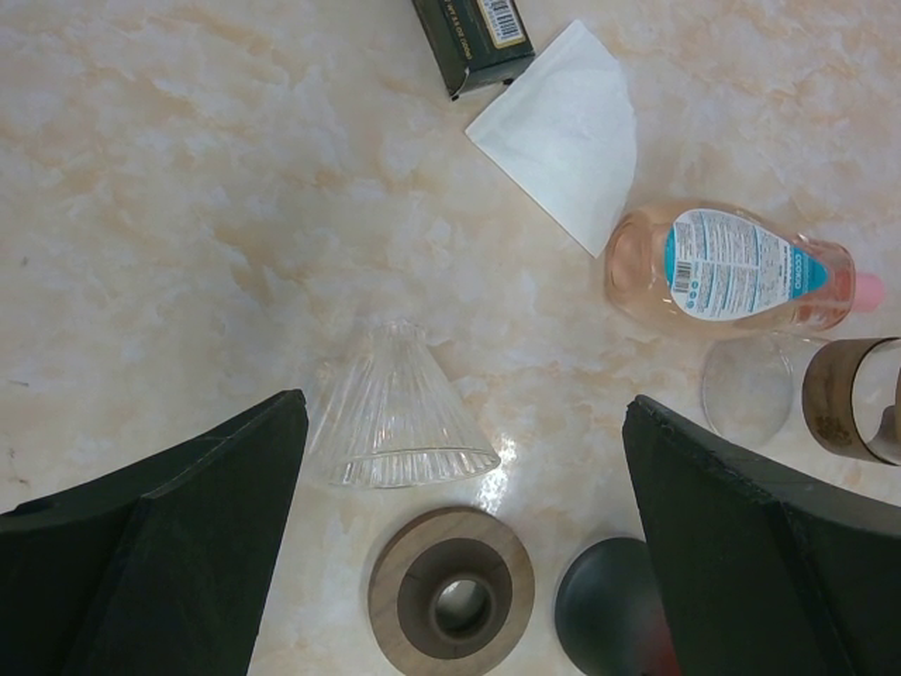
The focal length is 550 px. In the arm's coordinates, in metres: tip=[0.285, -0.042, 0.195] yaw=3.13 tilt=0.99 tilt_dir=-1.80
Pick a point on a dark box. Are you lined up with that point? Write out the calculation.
Dark box: pixel (480, 41)
Going straight down, the gripper lands at: (365, 396)
Error right in the picture: about 0.053 m
Error up in the picture: about 0.198 m
Picture right, in the arm's axes = (cos(yaw), sin(yaw)) = (cos(3.13), sin(3.13)) = (-1.000, 0.012)
Picture up, in the arm's axes = (-sin(yaw), cos(yaw)) = (-0.012, -1.000)
Move = error right * picture right + error up * picture up = 0.053 * (-1.000, 0.012) + 0.198 * (-0.012, -1.000) = (-0.055, -0.197) m
New position = tip + move = (0.285, -0.042) + (-0.055, -0.197) = (0.230, -0.239) m
Length of the move = sqrt((-0.055)^2 + (-0.197)^2) = 0.205 m
Lined up (within 0.02 m)? 0.205 >= 0.02, so no
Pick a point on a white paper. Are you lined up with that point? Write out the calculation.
White paper: pixel (558, 130)
Going straight down, the gripper lands at: (365, 396)
Error right in the picture: about 0.119 m
Error up in the picture: about 0.171 m
Picture right, in the arm's axes = (cos(yaw), sin(yaw)) = (cos(3.13), sin(3.13)) = (-1.000, 0.012)
Picture up, in the arm's axes = (-sin(yaw), cos(yaw)) = (-0.012, -1.000)
Move = error right * picture right + error up * picture up = 0.119 * (-1.000, 0.012) + 0.171 * (-0.012, -1.000) = (-0.121, -0.170) m
New position = tip + move = (0.285, -0.042) + (-0.121, -0.170) = (0.164, -0.212) m
Length of the move = sqrt((-0.121)^2 + (-0.170)^2) = 0.209 m
Lined up (within 0.02 m)? 0.209 >= 0.02, so no
